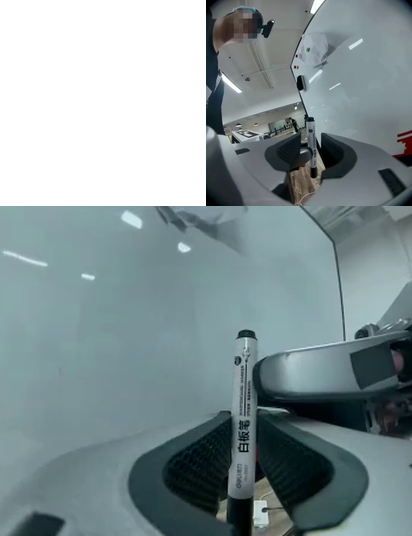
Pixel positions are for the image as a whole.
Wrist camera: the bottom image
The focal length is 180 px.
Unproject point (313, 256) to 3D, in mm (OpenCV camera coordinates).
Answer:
(415, -432, 515)

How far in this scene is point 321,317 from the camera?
55.9 cm

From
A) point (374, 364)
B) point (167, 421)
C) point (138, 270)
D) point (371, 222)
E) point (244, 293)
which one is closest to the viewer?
point (374, 364)

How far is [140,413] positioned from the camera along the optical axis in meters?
0.276

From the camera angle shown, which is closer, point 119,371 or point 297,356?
point 297,356

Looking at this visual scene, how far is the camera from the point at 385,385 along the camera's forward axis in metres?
0.068

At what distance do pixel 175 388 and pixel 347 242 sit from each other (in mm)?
3281

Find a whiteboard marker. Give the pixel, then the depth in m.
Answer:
(241, 423), 0.115 m

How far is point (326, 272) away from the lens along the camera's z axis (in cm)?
58.3

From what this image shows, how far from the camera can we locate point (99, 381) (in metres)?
0.240

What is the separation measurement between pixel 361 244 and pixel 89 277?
3249mm

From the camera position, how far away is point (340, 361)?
3.13 inches

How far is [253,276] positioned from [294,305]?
0.184 metres

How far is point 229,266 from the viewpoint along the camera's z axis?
1.058 ft

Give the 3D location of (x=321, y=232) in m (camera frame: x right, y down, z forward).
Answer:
(0.543, -0.636, 0.563)

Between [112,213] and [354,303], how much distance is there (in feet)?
9.648

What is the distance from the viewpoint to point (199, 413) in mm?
327

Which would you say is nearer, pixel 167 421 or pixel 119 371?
pixel 119 371
